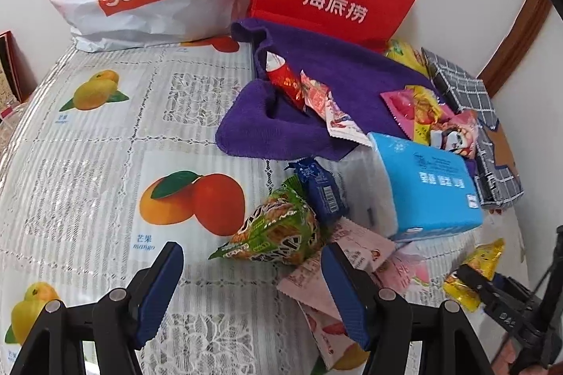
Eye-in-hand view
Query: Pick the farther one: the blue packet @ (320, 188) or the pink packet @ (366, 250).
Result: Looks like the blue packet.
